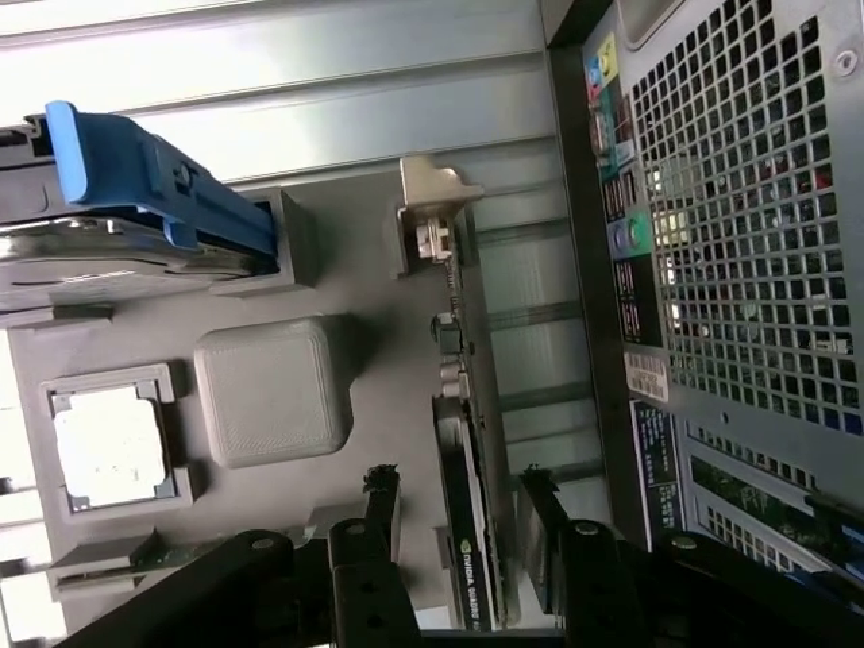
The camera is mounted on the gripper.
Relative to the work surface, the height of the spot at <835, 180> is 14.0 cm.
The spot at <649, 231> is 5.4 cm above the work surface.
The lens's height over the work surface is 24.9 cm.
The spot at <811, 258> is 13.0 cm above the work surface.
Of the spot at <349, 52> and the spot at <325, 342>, the spot at <325, 342> is higher.
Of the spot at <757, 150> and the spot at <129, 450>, the spot at <129, 450> is lower.
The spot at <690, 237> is 8.1 cm above the work surface.
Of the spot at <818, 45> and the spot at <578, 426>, the spot at <578, 426> is lower.
